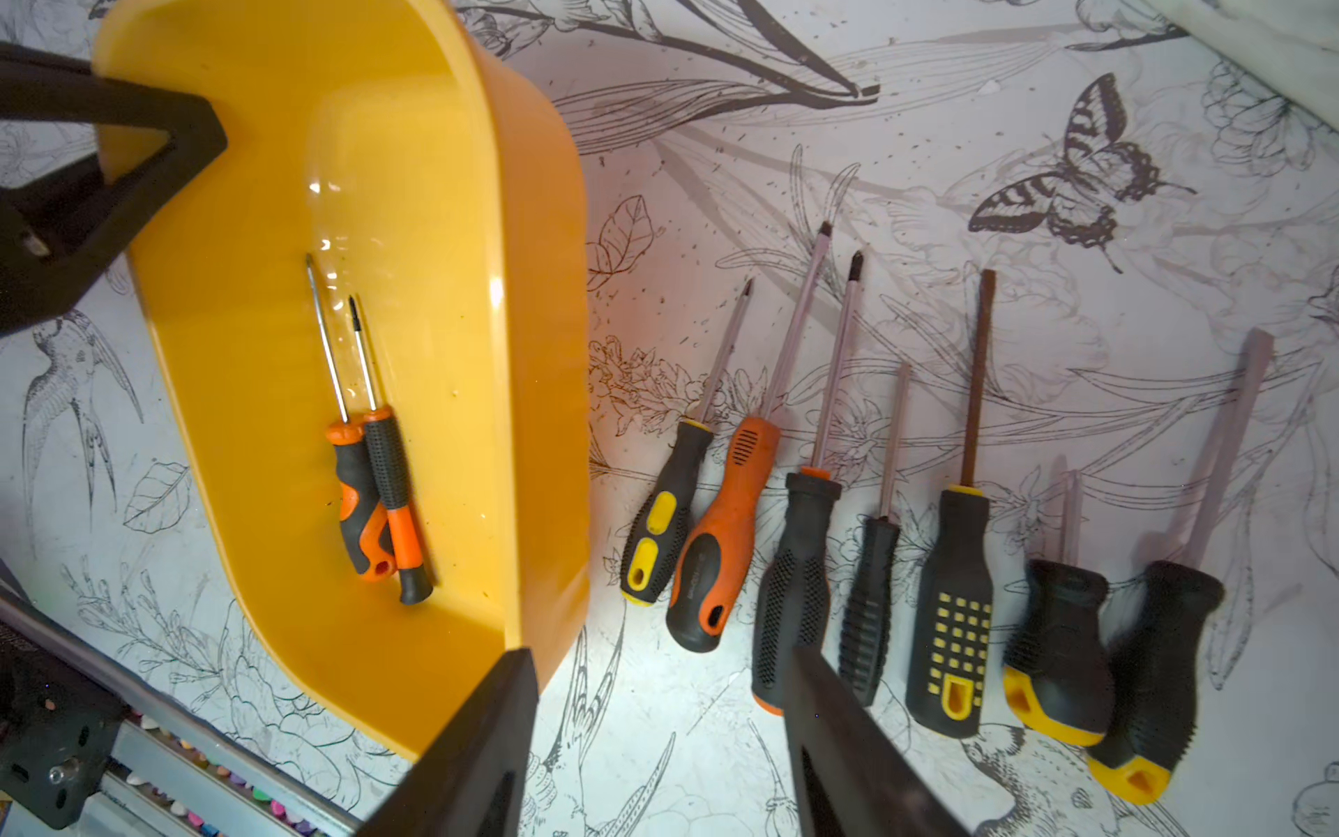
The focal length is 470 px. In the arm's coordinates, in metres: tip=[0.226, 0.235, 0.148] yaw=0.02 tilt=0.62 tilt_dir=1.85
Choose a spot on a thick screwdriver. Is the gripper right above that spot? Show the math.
Thick screwdriver: at (657, 536)
Where the gripper would land: (707, 572)
Offset right in the picture ≈ -0.024 m
Offset up in the picture ≈ 0.013 m
Picture right, in the arm's axes = (cos(yaw), sin(yaw)) = (cos(0.02), sin(0.02)) = (1.000, 0.020)
Picture up, in the arm's axes = (-sin(yaw), cos(yaw)) = (-0.020, 1.000)
Move = offset right · picture right + offset up · picture up = -0.024 · (1.000, 0.020) + 0.013 · (-0.020, 1.000) = (-0.024, 0.013) m
New position = tip + move = (0.226, 0.235) + (-0.024, 0.013) = (0.202, 0.248) m
Distance to move = √((-0.024)² + 0.013²) = 0.027 m
Lined up (within 0.02 m)? 0.027 ≥ 0.02, so no
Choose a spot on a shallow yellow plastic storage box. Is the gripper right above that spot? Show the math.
Shallow yellow plastic storage box: at (397, 152)
Where the gripper would land: (707, 572)
Offset right in the picture ≈ -0.114 m
Offset up in the picture ≈ 0.154 m
Picture right, in the arm's axes = (cos(yaw), sin(yaw)) = (cos(0.02), sin(0.02)) = (1.000, 0.020)
Picture up, in the arm's axes = (-sin(yaw), cos(yaw)) = (-0.020, 1.000)
Move = offset right · picture right + offset up · picture up = -0.114 · (1.000, 0.020) + 0.154 · (-0.020, 1.000) = (-0.117, 0.152) m
New position = tip + move = (0.226, 0.235) + (-0.117, 0.152) = (0.109, 0.387) m
Distance to move = √((-0.117)² + 0.152²) = 0.192 m
Lined up (within 0.02 m)? 0.192 ≥ 0.02, so no
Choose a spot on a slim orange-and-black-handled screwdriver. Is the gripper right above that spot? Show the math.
Slim orange-and-black-handled screwdriver: at (365, 527)
Where the gripper would land: (707, 572)
Offset right in the picture ≈ -0.168 m
Offset up in the picture ≈ 0.014 m
Picture right, in the arm's axes = (cos(yaw), sin(yaw)) = (cos(0.02), sin(0.02)) = (1.000, 0.020)
Picture up, in the arm's axes = (-sin(yaw), cos(yaw)) = (-0.020, 1.000)
Move = offset right · picture right + offset up · picture up = -0.168 · (1.000, 0.020) + 0.014 · (-0.020, 1.000) = (-0.168, 0.011) m
New position = tip + move = (0.226, 0.235) + (-0.168, 0.011) = (0.058, 0.246) m
Distance to move = √((-0.168)² + 0.011²) = 0.168 m
Lined up (within 0.02 m)? 0.168 ≥ 0.02, so no
